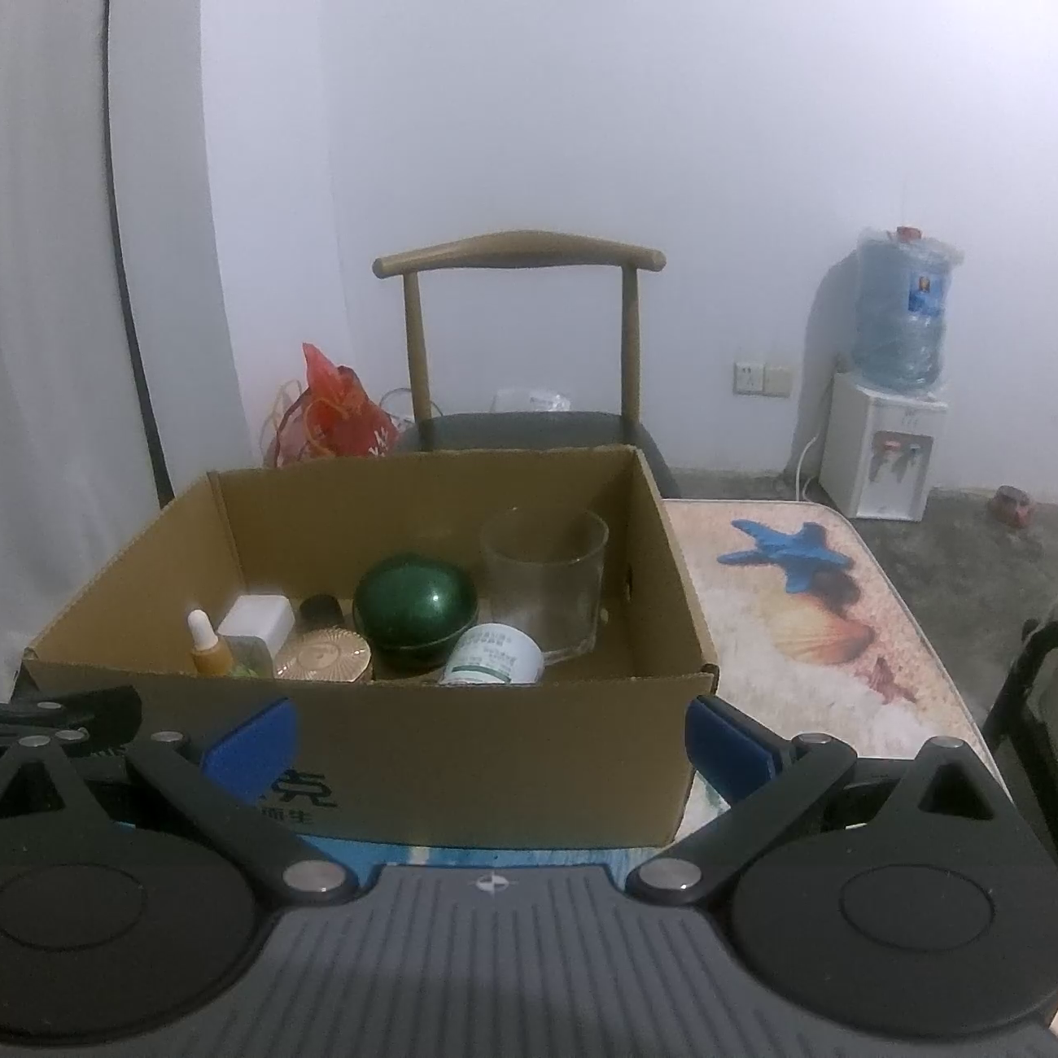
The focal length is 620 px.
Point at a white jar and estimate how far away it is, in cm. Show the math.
Location: (495, 656)
Edge pixels: (450, 654), (542, 653)
Apparent size = √((542 - 450)² + (654 - 653)²) = 92 px
Physical size ≈ 4.9 cm
Distance from the camera = focal length × physical size / apparent size = 620 × 4.9 / 92 = 33.0 cm
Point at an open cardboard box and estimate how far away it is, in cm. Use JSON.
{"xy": [499, 757], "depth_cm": 22.8}
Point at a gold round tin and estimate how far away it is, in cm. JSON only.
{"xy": [324, 656], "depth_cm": 32.8}
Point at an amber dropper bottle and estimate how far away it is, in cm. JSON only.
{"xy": [206, 647], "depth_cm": 27.8}
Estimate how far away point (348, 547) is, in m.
0.433
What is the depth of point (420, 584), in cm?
37.2
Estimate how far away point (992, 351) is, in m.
1.274
